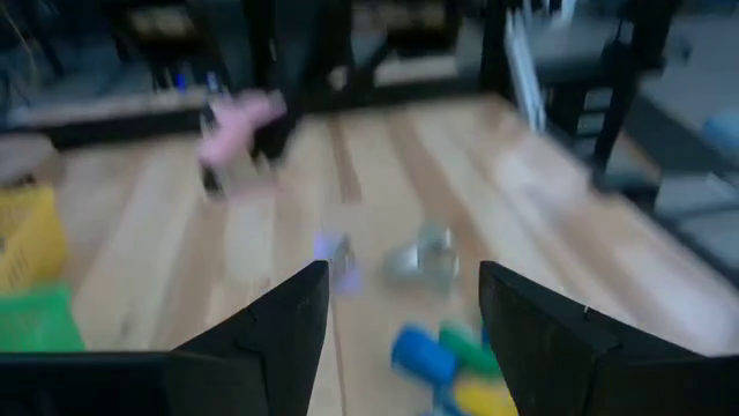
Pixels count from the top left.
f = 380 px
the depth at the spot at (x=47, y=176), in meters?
0.418 m
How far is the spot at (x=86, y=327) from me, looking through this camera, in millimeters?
265 mm
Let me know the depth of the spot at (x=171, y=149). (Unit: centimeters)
48.5 cm
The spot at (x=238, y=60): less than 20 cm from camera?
yes
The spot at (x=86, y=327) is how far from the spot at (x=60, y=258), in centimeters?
9.4 cm
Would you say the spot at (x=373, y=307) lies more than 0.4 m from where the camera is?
no
